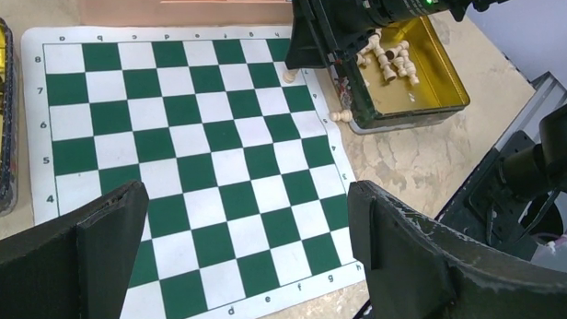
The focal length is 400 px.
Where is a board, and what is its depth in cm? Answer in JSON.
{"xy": [165, 107], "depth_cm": 42.6}
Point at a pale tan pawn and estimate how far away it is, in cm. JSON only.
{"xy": [343, 116], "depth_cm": 50.4}
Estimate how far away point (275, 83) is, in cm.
49.6
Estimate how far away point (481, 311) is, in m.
0.061
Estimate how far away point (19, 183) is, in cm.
34.3
